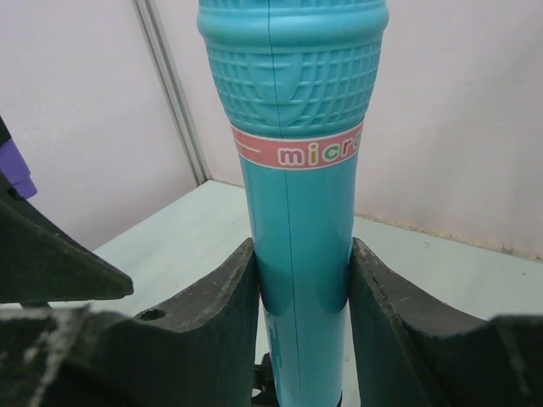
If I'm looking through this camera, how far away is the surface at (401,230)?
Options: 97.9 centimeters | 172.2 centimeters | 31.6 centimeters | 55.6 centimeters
55.6 centimeters

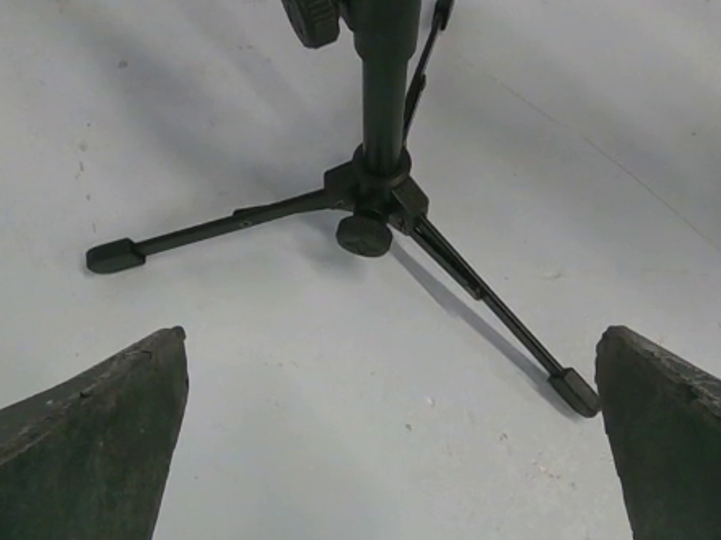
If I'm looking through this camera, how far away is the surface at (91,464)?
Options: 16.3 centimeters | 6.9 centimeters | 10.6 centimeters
10.6 centimeters

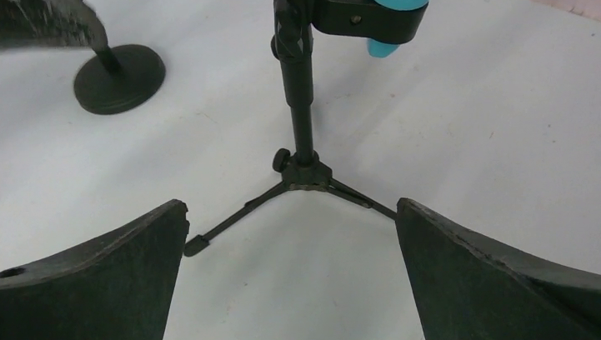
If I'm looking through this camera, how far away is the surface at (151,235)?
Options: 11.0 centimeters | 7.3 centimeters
11.0 centimeters

